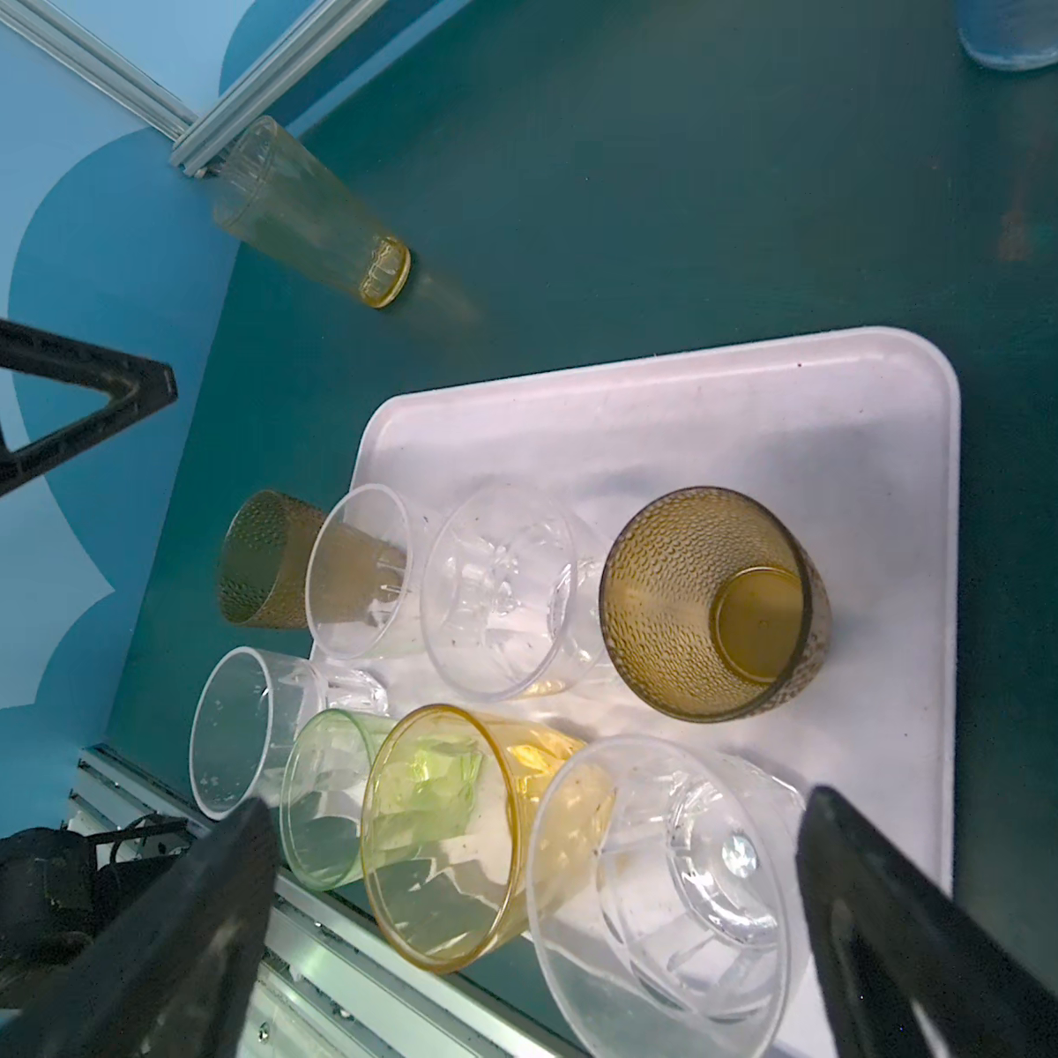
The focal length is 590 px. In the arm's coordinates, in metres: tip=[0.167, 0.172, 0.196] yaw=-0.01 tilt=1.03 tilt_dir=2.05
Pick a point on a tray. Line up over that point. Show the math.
Tray: pixel (821, 420)
Spot straight below the gripper: (737, 787)
Gap right in the image ~ 0.028 m
Gap up in the image ~ 0.137 m
Image right, in the arm's axes = (cos(yaw), sin(yaw)) = (cos(-0.01), sin(-0.01)) = (1.000, -0.010)
Image up, in the arm's axes = (-sin(yaw), cos(yaw)) = (0.010, 1.000)
Move = gap right * image right + gap up * image up = 0.028 * (1.000, -0.010) + 0.137 * (0.010, 1.000) = (0.029, 0.137) m
Target = tip + move = (0.167, 0.172) + (0.029, 0.137) = (0.196, 0.309) m
Length of the move = sqrt(0.029**2 + 0.137**2) = 0.140 m
Already lined up (within 0.02 m)? 0.140 >= 0.02, so no
